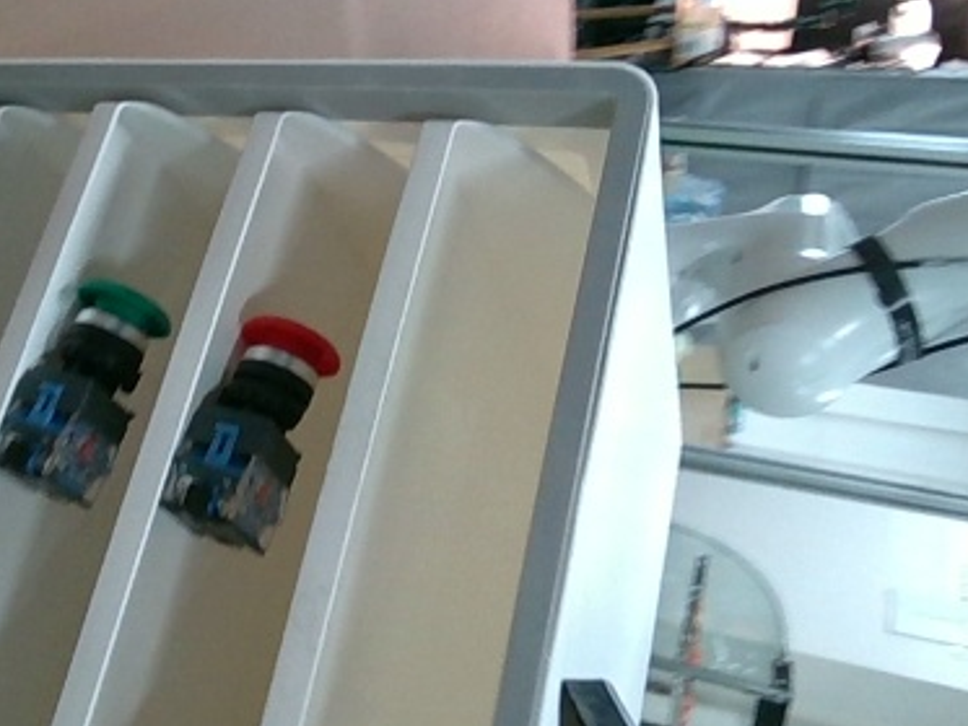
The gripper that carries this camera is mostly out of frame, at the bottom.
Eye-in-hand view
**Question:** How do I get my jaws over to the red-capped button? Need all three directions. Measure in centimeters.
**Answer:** 1.9 cm to the left, 1.2 cm up, 17.3 cm forward.

